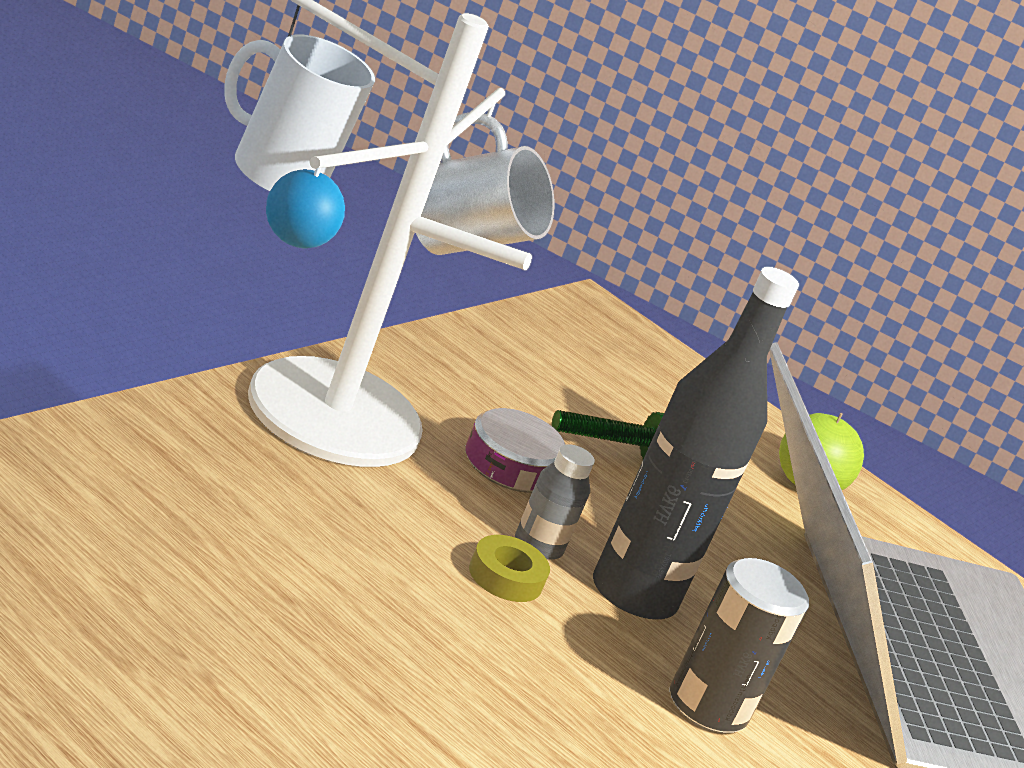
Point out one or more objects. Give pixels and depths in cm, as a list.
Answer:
- laptop (925, 622): 171.4 cm

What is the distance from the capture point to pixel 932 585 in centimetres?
177.3

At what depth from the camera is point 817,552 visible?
1.731m

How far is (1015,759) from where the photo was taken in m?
1.577

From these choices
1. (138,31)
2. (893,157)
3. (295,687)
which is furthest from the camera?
(138,31)

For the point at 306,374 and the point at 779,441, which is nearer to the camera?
the point at 306,374

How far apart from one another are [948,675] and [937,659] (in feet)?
0.067

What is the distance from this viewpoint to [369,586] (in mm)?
1498

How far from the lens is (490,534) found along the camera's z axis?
1.619 m

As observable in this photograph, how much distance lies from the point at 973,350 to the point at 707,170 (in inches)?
27.36

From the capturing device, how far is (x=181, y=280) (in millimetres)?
3831

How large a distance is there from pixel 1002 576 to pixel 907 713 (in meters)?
0.305

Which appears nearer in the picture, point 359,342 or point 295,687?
point 295,687

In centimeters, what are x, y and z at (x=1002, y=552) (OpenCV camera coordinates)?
(100.2, 34.4, 403.7)

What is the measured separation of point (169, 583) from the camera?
4.648 feet

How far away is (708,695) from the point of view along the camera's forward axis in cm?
147.2

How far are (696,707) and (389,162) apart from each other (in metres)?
3.280

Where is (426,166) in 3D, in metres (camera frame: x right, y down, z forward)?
(-0.068, -0.173, 1.569)
